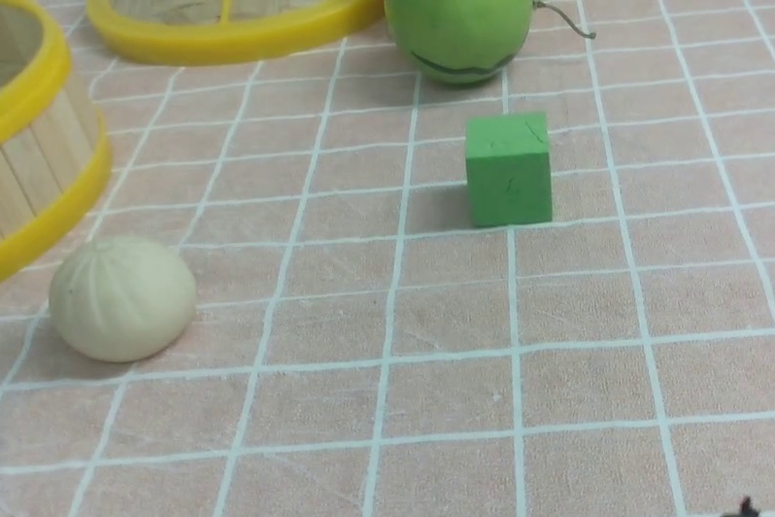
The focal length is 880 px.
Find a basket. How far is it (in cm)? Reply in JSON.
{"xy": [167, 32], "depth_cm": 52.4}
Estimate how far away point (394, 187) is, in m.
0.411
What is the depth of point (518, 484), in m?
0.279
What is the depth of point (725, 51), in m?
0.476
